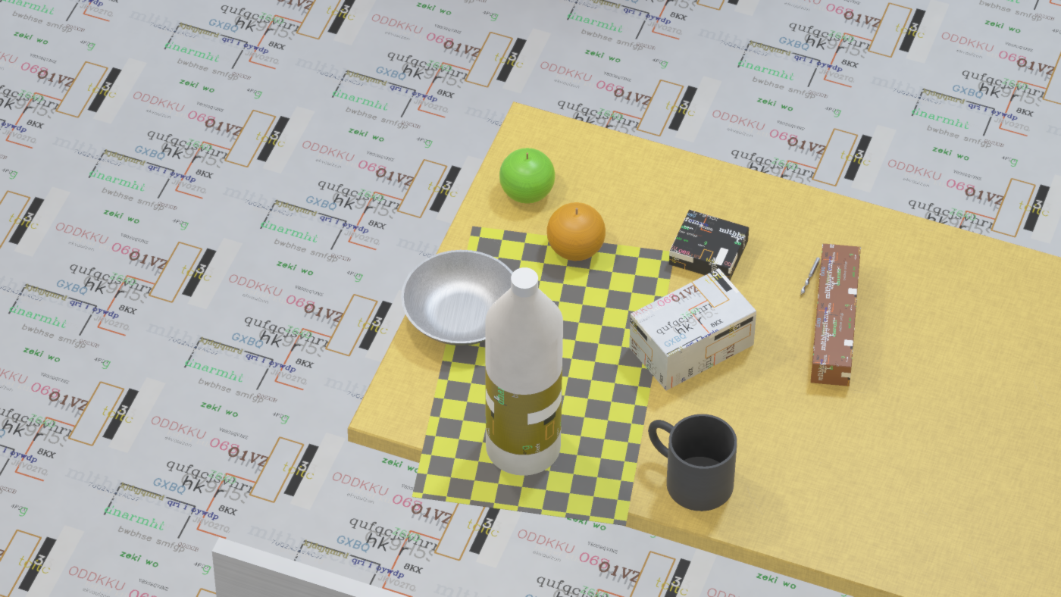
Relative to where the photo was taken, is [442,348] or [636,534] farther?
[636,534]

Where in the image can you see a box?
(692, 329)

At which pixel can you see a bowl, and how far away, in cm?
(454,295), 474.1 cm

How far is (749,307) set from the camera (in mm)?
4651

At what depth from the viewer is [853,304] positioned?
4.69m

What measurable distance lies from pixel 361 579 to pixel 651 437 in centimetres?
104.3

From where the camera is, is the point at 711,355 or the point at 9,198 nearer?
the point at 711,355

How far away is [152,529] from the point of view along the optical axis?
556.0 centimetres

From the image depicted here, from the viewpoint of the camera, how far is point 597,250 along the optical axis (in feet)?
15.61

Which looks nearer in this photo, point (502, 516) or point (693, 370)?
point (693, 370)

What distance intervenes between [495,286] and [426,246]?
1161 millimetres

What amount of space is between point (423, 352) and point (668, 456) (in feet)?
1.17

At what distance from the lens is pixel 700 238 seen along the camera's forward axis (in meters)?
4.77

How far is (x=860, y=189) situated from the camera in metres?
5.97

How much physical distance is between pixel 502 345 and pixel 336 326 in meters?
1.42

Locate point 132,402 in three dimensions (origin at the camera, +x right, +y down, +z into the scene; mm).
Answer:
(-580, 152, 5703)

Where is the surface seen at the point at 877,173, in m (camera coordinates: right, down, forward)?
(0.531, -0.190, 5.987)

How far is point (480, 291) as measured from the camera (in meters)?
4.74

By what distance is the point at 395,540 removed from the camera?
555.1cm
